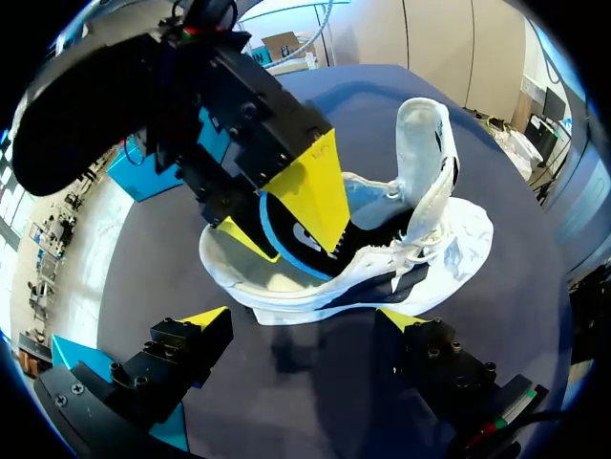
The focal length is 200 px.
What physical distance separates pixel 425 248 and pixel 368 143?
271 millimetres

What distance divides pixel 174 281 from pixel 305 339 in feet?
0.715

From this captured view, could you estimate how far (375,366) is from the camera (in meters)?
0.160

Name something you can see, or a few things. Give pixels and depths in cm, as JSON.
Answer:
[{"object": "tongue", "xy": [424, 144], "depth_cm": 9.4}]

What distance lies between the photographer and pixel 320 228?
8.3 cm

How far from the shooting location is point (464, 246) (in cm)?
12.8

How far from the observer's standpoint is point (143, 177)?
34.9 centimetres

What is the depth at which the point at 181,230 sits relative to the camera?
31.1cm

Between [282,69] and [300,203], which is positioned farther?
[282,69]

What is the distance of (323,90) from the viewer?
1.635 ft

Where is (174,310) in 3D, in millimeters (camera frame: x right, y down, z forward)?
(-189, 111, 235)

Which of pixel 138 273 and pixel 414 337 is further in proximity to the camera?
pixel 138 273

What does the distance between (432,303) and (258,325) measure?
185 mm

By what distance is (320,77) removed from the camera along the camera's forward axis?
22.87 inches

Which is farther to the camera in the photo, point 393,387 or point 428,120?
point 393,387

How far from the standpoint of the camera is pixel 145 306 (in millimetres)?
248

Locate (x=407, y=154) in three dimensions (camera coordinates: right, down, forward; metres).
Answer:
(0.067, -0.051, 0.111)

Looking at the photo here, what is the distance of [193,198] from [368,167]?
1.067ft
